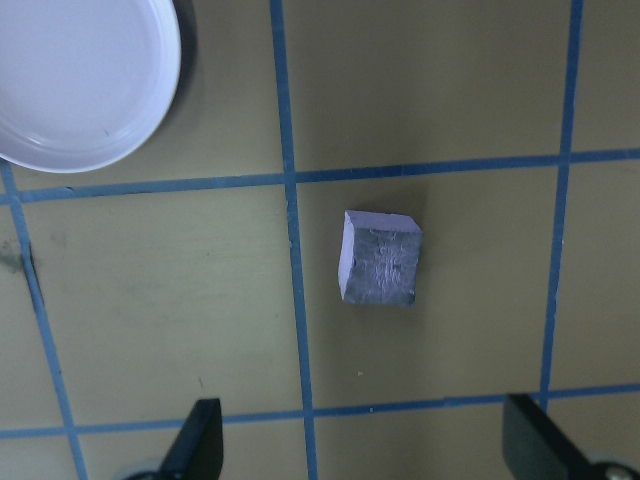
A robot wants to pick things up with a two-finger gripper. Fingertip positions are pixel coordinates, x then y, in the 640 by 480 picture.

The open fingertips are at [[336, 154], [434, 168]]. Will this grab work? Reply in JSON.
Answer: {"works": false, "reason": "misses"}

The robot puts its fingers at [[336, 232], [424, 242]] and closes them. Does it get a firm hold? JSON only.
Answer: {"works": true}

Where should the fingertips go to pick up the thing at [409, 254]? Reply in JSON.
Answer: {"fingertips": [[333, 252], [421, 259]]}

